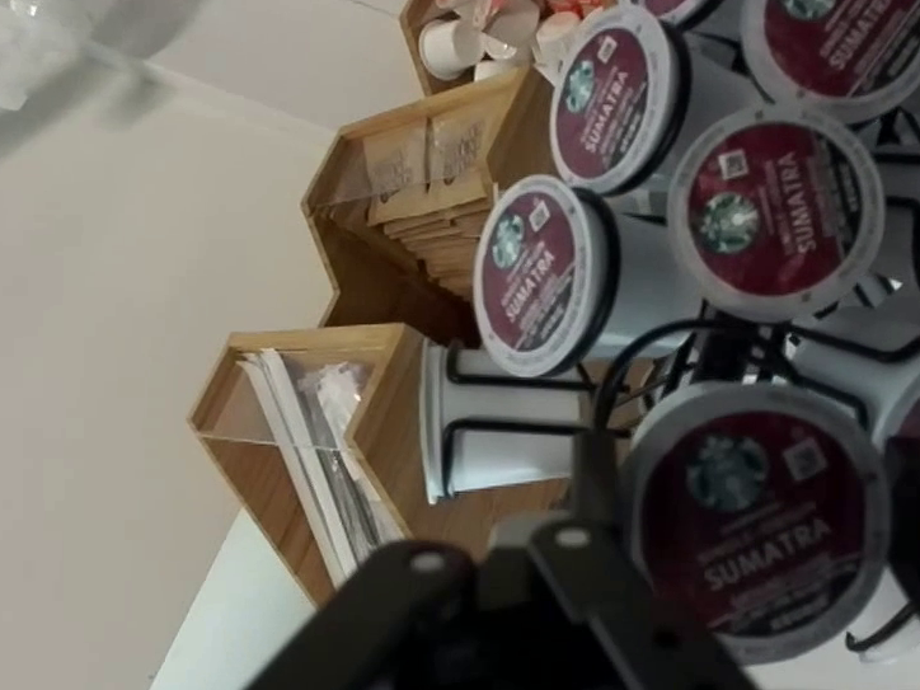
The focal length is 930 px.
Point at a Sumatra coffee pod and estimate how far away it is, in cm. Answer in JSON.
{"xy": [757, 527], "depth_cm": 15.2}
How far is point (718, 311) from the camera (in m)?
0.229
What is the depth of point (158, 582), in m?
0.553
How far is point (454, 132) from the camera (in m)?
0.464
